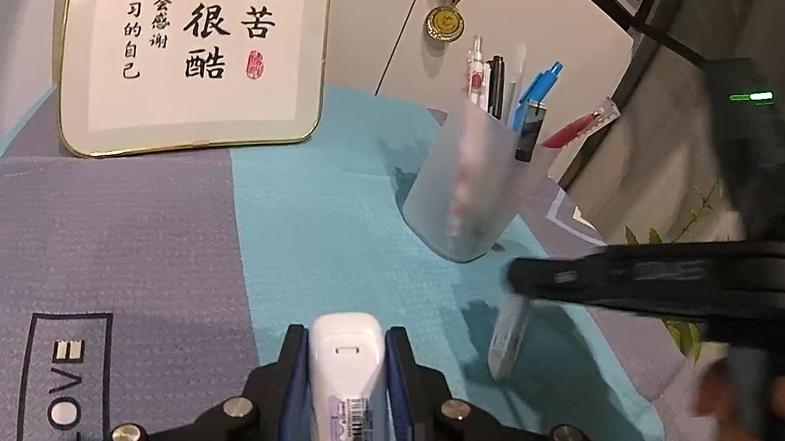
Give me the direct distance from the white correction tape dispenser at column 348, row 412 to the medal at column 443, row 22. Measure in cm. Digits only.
59.7
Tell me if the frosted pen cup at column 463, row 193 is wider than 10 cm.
No.
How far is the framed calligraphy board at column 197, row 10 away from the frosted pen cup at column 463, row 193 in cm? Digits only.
20.8
